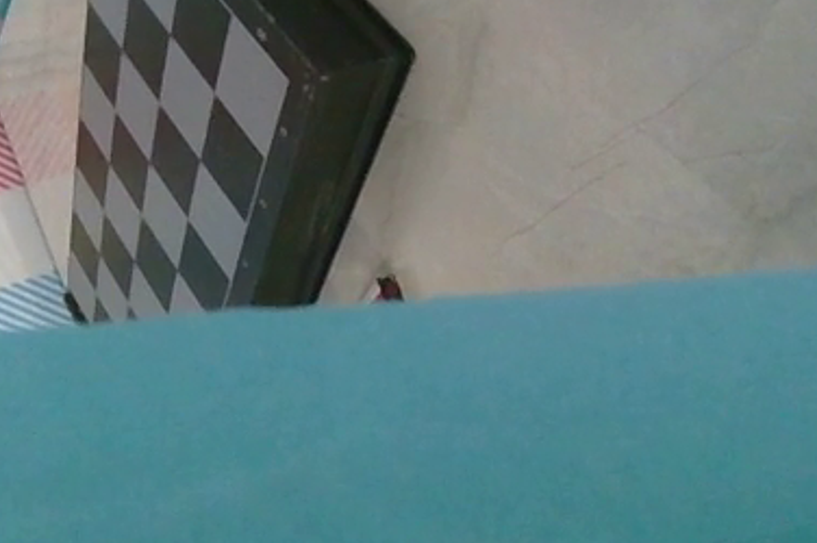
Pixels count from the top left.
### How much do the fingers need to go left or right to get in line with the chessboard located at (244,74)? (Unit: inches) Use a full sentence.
In the left-right direction, the chessboard located at (244,74) is displaced from the claw by 2.5 in to the left.

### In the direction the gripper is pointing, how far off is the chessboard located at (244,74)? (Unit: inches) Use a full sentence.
For the fingertips to be even with the chessboard located at (244,74), the arm must advance 9.7 in.

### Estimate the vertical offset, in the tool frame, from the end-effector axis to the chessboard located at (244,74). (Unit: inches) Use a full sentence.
The up/down move of the end effector in its own frame that lines it up with the chessboard located at (244,74) is 1.5 in down.

